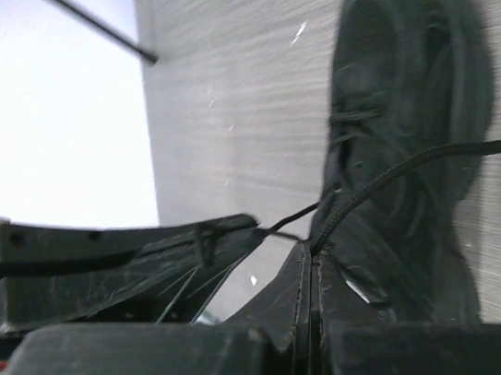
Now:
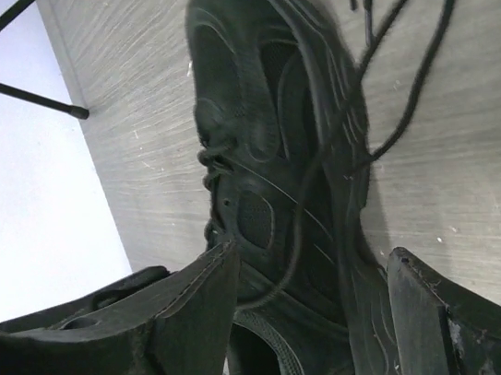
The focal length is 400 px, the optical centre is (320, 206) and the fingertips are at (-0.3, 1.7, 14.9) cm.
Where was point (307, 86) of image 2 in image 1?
[452, 75]
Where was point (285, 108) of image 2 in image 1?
[436, 90]
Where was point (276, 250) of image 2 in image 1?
[398, 219]
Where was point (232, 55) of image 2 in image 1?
[397, 31]
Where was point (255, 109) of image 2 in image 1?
[409, 84]
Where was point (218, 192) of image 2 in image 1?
[349, 154]
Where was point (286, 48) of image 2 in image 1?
[444, 35]
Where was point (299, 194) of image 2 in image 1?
[429, 173]
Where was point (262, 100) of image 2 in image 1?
[416, 78]
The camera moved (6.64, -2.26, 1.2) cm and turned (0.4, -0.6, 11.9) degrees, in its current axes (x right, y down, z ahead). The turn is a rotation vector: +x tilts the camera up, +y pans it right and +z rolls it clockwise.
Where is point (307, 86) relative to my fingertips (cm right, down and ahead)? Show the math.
Match in image 1: (452, 75)
Lens distortion: small
Without the rotation = (452, 75) rotated by (-0.4, 0.6, -11.9) degrees = (427, 53)
Parallax in x = 427 - 307 = 120 px
Pixels from centre = 427 - 320 = 107 px
Depth = (focal length * move right - pixels from centre * move ahead) / parallax = (400 * 6.64 - 107 * 1.2) / 120 = (2656 - 128.4) / 120 = 2527.6 / 120 = 21.1 cm
Right of the camera = (x - centre x) * depth / focal length = (307 - 320) * 21.1 / 400 = -0.7 cm
Down from the camera = (y - centre y) * depth / focal length = (86 - 206) * 21.1 / 400 = -6.3 cm
Offset = (right, down, depth) - fingertips = (-0.7, -6.3, 21.1) - (-0.3, 1.7, 14.9) = (-0.4, -8.0, 6.2) cm
Between the fingers? no
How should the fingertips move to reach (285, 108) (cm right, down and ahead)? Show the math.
Match in image 1: (436, 90)
Lens distortion: small
Without the rotation = (436, 90) rotated by (-0.4, 0.6, -11.9) degrees = (414, 71)
Parallax in x = 414 - 285 = 129 px
Pixels from centre = 414 - 320 = 94 px
Depth = (focal length * move right - pixels from centre * move ahead) / parallax = (400 * 6.64 - 94 * 1.2) / 129 = (2656 - 112.8) / 129 = 2543.2 / 129 = 19.7 cm
Right of the camera = (x - centre x) * depth / focal length = (285 - 320) * 19.7 / 400 = -1.7 cm
Down from the camera = (y - centre y) * depth / focal length = (108 - 206) * 19.7 / 400 = -4.8 cm
Offset = (right, down, depth) - fingertips = (-1.7, -4.8, 19.7) - (-0.3, 1.7, 14.9) = (-1.4, -6.5, 4.8) cm
Between the fingers? no
